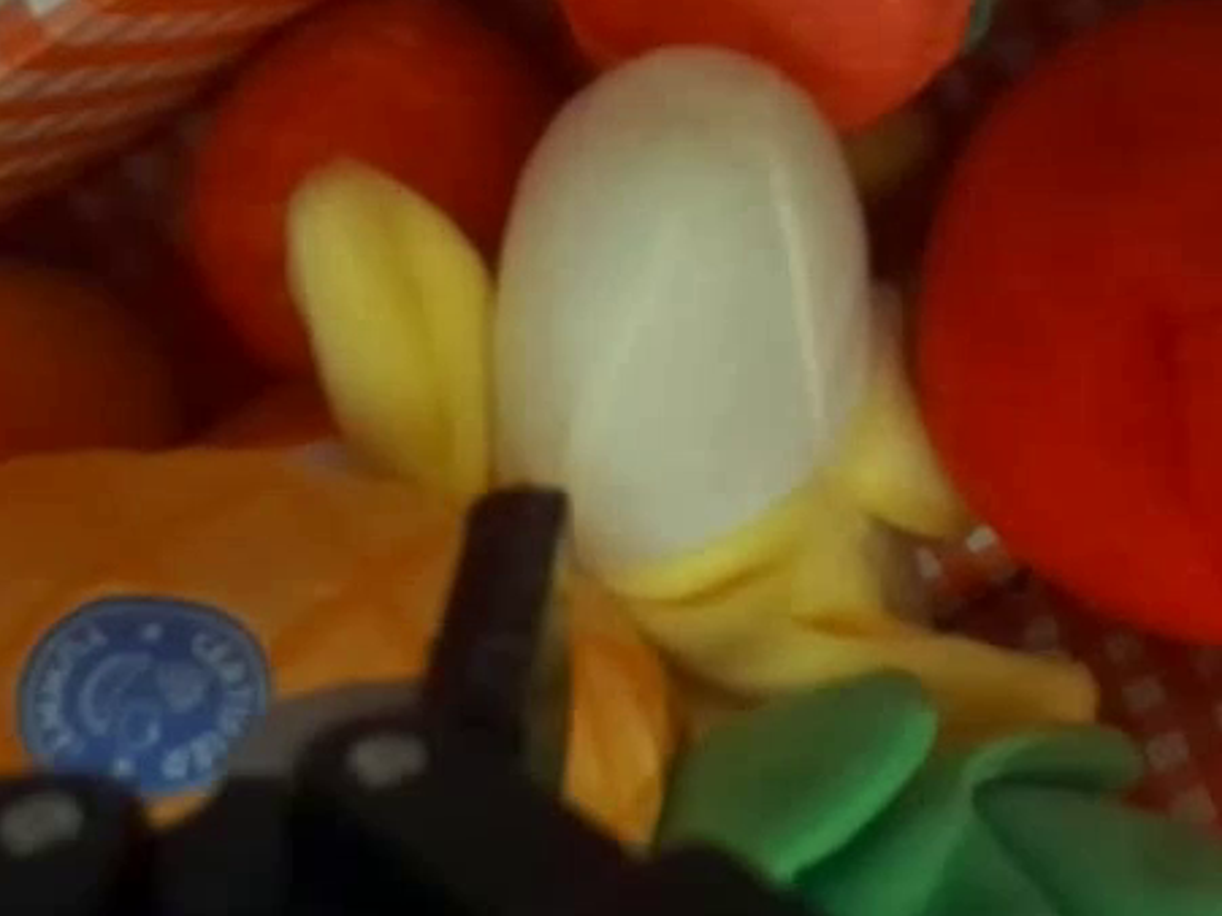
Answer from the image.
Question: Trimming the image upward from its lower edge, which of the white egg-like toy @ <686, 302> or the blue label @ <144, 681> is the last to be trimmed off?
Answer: the white egg-like toy

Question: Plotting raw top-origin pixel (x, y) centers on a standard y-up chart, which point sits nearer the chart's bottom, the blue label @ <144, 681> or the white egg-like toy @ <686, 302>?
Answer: the white egg-like toy

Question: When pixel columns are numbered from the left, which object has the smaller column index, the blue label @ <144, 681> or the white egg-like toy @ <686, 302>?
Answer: the blue label

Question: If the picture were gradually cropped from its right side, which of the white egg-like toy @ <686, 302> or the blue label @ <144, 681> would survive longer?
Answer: the blue label

